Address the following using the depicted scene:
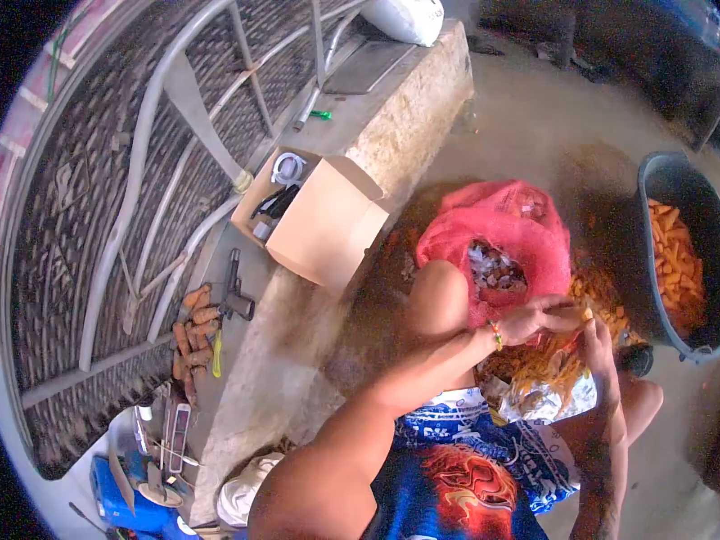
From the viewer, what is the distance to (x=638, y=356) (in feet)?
1.834

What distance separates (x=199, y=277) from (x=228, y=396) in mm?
370

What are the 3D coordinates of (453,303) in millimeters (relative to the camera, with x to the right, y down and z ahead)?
(167, 59, 470)

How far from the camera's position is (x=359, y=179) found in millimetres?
693

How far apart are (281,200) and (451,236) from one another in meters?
0.478

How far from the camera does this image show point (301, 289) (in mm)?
785

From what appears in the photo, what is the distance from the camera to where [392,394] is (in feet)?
1.231

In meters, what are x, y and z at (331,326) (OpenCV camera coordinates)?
(-0.102, 0.199, 0.962)

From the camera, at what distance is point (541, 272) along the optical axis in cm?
59.4

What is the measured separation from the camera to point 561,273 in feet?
1.846

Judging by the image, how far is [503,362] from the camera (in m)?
0.712

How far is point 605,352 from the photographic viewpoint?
1.004 feet

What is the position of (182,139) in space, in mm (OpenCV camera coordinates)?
(-370, -265, 431)

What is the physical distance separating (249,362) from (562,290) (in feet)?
2.937

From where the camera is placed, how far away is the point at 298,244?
2.105 feet

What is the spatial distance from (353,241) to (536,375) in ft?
2.174
